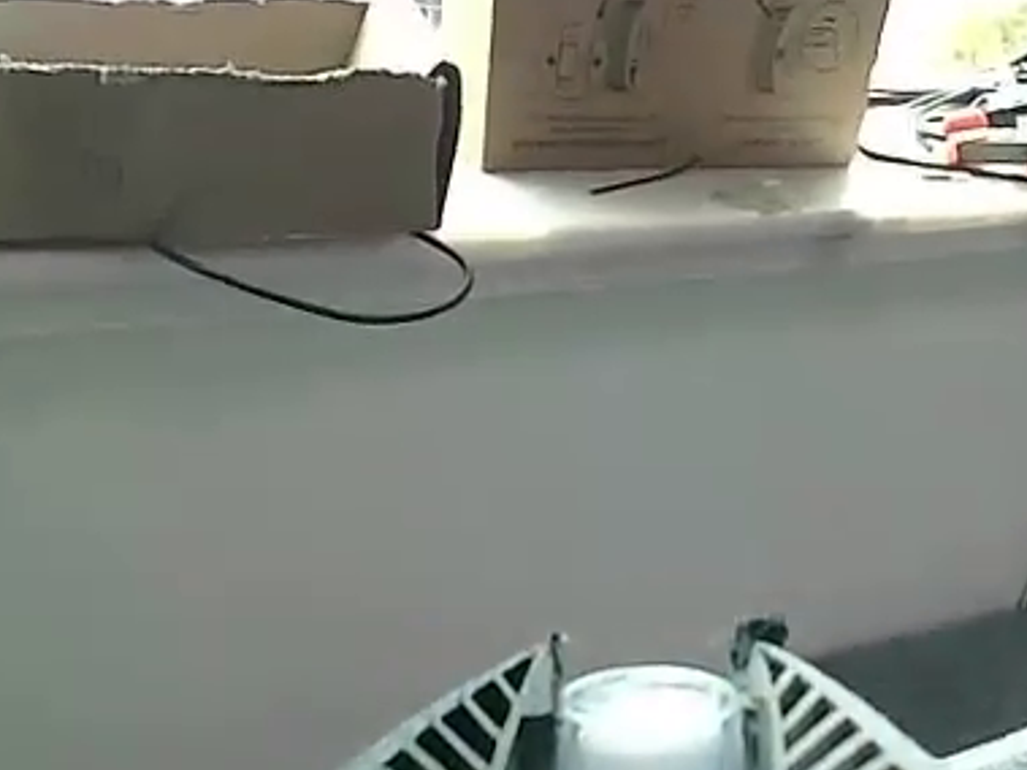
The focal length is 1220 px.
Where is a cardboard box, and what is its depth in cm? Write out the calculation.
Position in the image: (659, 6)
Opposite edges: (448, 8), (884, 8)
Size in pixels = 884 − 448 = 436 px
Physical size ≈ 18.0 cm
Distance from the camera = focal length × physical size ÷ size in pixels = 1220 × 18.0 ÷ 436 = 50.4 cm
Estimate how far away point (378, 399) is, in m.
0.47
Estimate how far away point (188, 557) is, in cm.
46.0
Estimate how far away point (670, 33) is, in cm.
48.0
